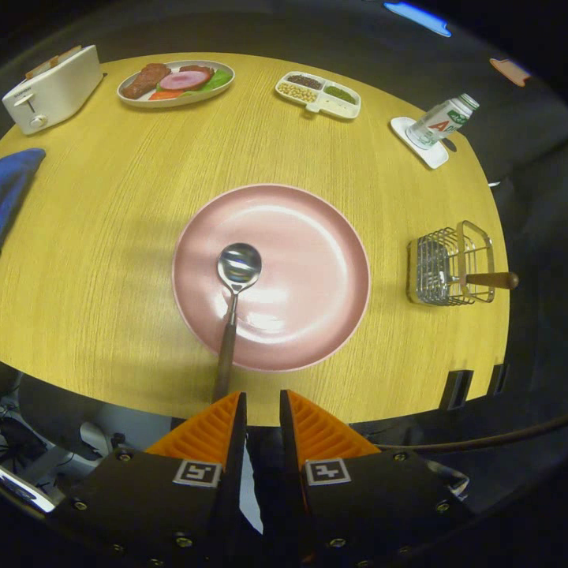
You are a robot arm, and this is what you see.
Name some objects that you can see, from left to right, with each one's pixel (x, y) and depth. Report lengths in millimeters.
1. metal spoon: [239, 265]; 248 mm
2. pink plate: [311, 293]; 278 mm
3. white divided tray: [326, 103]; 325 mm
4. white coaster: [436, 155]; 391 mm
5. metal wire basket: [447, 266]; 291 mm

